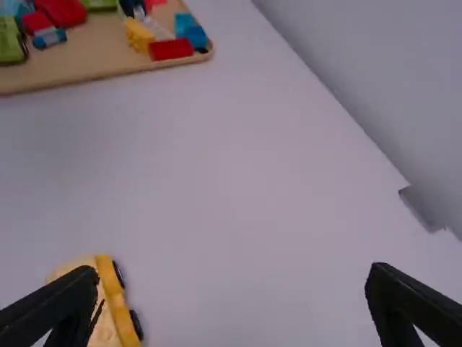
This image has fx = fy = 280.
Q: How do I reposition the tool tip sideways and up or down so it's aimed at the block at pixel (180, 47)?
A. right by 8 cm, down by 6 cm
B. left by 8 cm, down by 6 cm
C. right by 8 cm, up by 6 cm
D. left by 8 cm, up by 6 cm
A: D
Q: How far in front of the end effector tip, along its axis, is the block at pixel (180, 47)?
A. 43 cm
B. 29 cm
C. 19 cm
D. 13 cm
A: A
